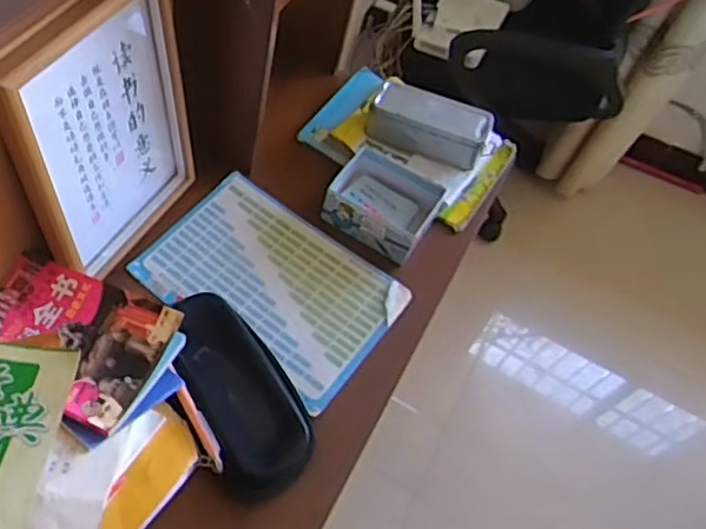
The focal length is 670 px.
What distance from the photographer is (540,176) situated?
6.202 ft

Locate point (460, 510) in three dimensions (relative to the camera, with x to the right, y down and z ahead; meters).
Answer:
(0.201, 0.499, 1.487)

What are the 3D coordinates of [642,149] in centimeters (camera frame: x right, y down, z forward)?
(75.3, -32.1, 199.7)

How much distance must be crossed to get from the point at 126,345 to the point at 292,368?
193mm

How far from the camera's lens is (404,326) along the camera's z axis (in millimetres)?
830

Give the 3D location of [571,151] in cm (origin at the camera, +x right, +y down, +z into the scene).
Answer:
(50.8, -28.2, 176.5)

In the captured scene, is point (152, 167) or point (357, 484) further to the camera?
point (357, 484)

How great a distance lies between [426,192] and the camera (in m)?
0.88

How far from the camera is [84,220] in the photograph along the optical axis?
70.3 centimetres

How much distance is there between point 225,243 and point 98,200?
0.582 ft

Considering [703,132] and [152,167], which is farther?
[703,132]

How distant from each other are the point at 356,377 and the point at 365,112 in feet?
1.26

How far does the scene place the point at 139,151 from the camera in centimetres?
75.7

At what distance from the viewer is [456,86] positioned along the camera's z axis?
1452mm

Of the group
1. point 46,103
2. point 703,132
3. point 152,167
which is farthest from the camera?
point 703,132

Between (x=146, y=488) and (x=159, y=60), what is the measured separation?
451 millimetres

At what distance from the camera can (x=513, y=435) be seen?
1850 mm

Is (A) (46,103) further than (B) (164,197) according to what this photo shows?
No

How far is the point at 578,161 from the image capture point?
72.67 inches

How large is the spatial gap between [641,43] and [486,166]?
2.675 feet

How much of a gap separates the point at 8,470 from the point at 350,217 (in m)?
0.51

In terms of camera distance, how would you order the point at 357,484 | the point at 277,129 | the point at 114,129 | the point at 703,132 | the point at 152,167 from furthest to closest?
the point at 703,132
the point at 357,484
the point at 277,129
the point at 152,167
the point at 114,129

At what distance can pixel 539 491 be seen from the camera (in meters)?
1.78
